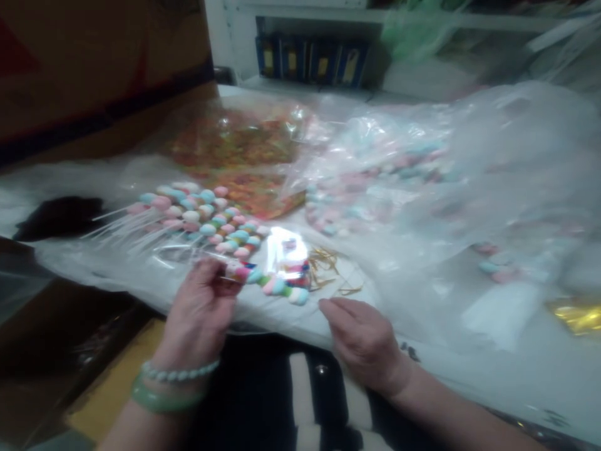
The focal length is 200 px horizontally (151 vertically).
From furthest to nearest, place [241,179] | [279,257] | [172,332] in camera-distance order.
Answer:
[241,179]
[279,257]
[172,332]

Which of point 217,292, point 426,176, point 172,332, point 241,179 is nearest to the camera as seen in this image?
point 172,332

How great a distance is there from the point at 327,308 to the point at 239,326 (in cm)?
17.6

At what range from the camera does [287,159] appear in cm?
57.5

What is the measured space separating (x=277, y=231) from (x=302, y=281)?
148mm

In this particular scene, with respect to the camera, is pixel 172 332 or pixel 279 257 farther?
pixel 279 257

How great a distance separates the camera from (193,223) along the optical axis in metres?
0.364

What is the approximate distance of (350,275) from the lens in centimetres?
37.7

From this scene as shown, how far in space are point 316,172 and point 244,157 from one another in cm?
25.7

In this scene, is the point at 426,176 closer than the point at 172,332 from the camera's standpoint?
No

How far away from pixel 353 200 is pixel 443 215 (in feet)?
0.607

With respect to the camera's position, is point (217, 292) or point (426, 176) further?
point (426, 176)

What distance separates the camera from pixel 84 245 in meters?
0.346

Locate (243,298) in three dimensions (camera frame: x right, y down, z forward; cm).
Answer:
(-9.9, 16.7, 33.9)

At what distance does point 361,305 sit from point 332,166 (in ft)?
1.217

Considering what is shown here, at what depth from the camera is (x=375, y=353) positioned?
201 millimetres

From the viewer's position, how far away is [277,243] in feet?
1.339

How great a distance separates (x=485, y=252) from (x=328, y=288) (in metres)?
0.357

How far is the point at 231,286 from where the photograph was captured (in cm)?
28.6

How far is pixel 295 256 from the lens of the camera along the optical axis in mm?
384

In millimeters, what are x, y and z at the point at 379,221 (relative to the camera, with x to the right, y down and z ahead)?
(124, -9, 321)

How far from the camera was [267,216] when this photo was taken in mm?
443

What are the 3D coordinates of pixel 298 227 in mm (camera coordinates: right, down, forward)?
(-6, 6, 437)
